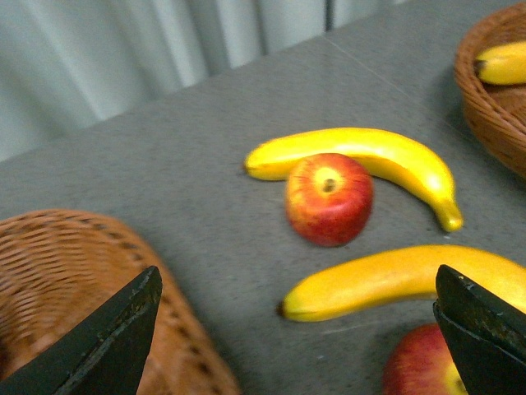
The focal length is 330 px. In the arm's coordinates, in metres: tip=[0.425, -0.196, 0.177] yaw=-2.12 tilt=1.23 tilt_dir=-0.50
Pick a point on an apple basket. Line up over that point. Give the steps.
Apple basket: pixel (494, 109)
Where the gripper would land: (304, 382)
Gap right in the picture ≈ 0.172 m
Gap up in the picture ≈ 0.181 m
Picture right, in the arm's axes = (cos(yaw), sin(yaw)) = (cos(-2.12), sin(-2.12)) = (-0.522, -0.853)
Picture up, in the arm's axes = (-sin(yaw), cos(yaw)) = (0.853, -0.522)
Move = gap right × picture right + gap up × picture up = 0.172 × (-0.522, -0.853) + 0.181 × (0.853, -0.522) = (0.065, -0.241) m
Goal = tip + move = (0.425, -0.196) + (0.065, -0.241) = (0.490, -0.437) m
Distance to move = √(0.065² + (-0.241)²) = 0.250 m
Already lined up (within 0.02 m)? 0.250 ≥ 0.02, so no
